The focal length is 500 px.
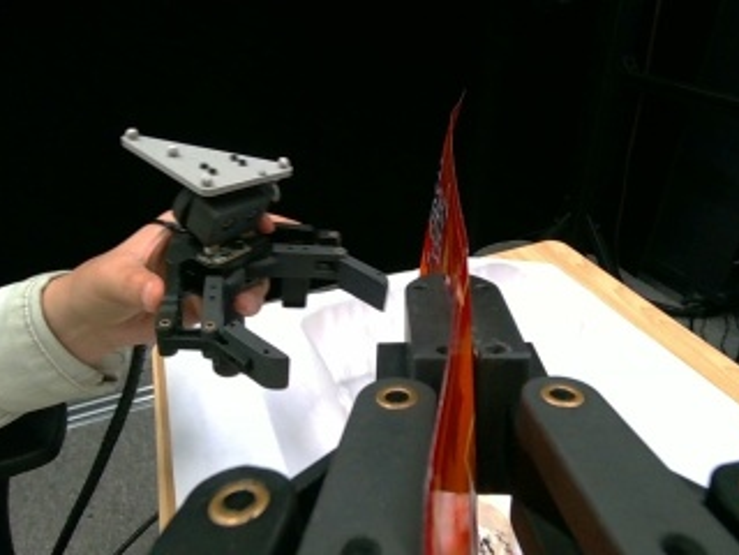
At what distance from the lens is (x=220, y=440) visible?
0.463 m

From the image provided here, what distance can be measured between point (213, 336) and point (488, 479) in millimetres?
210

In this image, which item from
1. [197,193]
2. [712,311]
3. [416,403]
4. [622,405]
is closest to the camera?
[416,403]

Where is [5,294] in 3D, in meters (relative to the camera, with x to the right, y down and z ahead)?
(-0.228, 0.011, 0.330)

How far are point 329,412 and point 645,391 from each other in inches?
12.34

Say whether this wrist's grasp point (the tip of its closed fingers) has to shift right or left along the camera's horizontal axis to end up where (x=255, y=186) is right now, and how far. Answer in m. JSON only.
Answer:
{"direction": "left", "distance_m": 0.086}

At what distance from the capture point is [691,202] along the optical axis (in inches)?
60.15

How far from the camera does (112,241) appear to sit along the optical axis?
1.220 m

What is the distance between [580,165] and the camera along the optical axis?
1534 millimetres

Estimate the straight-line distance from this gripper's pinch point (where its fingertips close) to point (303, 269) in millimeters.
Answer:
230

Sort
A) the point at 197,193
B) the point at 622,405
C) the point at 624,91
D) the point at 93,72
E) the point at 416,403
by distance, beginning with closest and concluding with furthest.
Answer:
the point at 416,403 < the point at 197,193 < the point at 622,405 < the point at 93,72 < the point at 624,91

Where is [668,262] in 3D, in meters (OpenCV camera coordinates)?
(1.037, -0.053, 1.664)

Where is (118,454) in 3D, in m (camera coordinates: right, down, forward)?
(-0.634, 0.449, 1.319)

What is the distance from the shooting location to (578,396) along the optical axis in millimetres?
67

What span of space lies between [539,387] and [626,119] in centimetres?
161.3

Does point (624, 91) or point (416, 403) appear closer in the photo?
point (416, 403)

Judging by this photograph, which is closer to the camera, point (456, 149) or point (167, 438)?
point (167, 438)

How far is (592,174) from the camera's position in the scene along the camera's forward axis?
1525 millimetres

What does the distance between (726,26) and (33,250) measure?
5.978ft

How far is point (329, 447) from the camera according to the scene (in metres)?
0.450

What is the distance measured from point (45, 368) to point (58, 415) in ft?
0.594

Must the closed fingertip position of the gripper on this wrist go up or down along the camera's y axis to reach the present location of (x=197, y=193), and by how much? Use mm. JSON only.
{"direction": "up", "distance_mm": 52}

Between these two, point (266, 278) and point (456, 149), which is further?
point (456, 149)

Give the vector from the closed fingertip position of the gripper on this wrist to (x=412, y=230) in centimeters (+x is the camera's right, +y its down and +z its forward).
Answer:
(11.7, -15.2, 143.0)

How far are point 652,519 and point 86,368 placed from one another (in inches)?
14.78

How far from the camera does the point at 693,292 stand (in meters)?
1.629

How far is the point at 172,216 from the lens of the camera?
0.333m
